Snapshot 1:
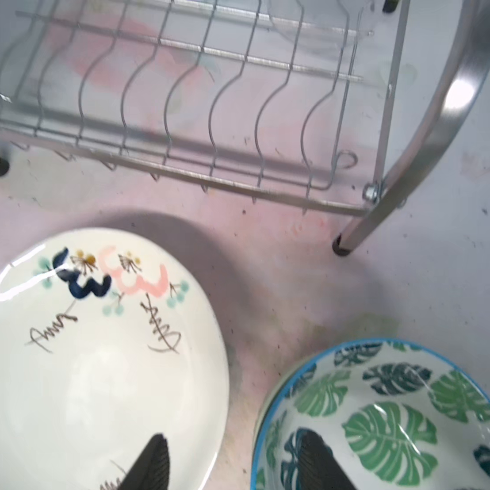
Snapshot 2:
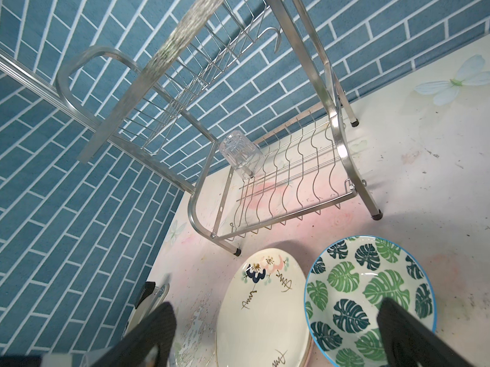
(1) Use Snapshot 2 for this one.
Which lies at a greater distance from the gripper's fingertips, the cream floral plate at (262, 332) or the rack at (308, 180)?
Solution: The rack.
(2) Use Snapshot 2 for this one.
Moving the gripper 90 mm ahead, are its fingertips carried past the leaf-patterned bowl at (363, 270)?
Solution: No.
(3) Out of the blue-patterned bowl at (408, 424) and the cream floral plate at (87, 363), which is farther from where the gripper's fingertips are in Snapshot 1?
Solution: The cream floral plate.
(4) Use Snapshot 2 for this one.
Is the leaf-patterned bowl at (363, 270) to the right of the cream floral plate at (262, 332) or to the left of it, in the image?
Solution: Right.
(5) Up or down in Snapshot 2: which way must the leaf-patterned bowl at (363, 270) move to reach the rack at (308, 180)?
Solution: Up.
